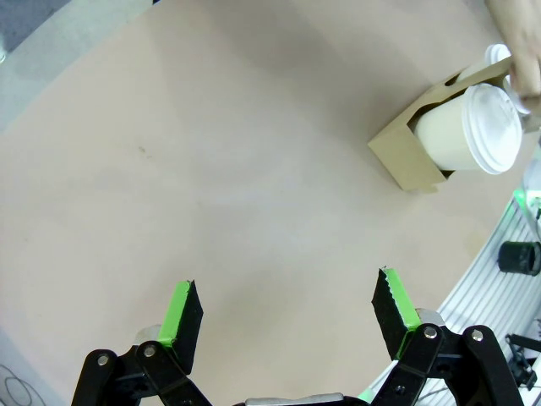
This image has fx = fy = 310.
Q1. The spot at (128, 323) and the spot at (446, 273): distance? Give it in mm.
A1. It's about 448 mm.

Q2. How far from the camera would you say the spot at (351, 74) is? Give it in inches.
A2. Depth: 15.5 in.

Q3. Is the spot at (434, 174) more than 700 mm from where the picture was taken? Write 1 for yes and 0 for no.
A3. 0

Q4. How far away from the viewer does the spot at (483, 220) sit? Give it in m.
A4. About 0.426 m from the camera.

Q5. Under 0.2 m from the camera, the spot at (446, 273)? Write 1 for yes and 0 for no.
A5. 0

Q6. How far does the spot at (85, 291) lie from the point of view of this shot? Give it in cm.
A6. 31.6 cm, roughly.

